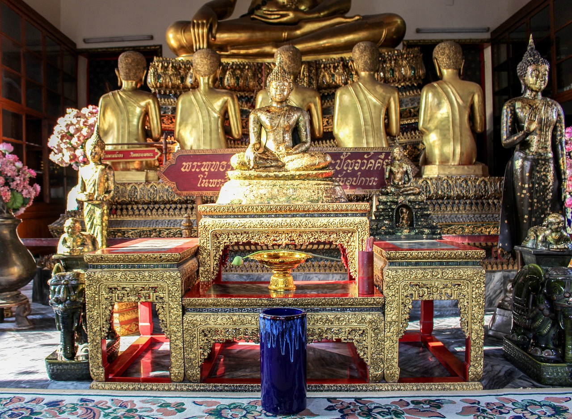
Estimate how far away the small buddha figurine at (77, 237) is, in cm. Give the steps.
Edges: (57, 246), (98, 246)
Real size ≈ 24.4 cm
Apparent size = 98 - 57 = 41 px
Focal length ≈ 510 px
Depth = focal length * real size / apparent size = 510 * 24.4 / 41 = 303.5 cm
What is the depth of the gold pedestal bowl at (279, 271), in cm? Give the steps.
Edges: (248, 256), (312, 255)
Real size ≈ 34.0 cm
Apparent size = sqrt((312 - 248)^2 + (256 - 255)^2) = 64 px
Depth = focal length * real size / apparent size = 510 * 34.0 / 64 = 270.9 cm
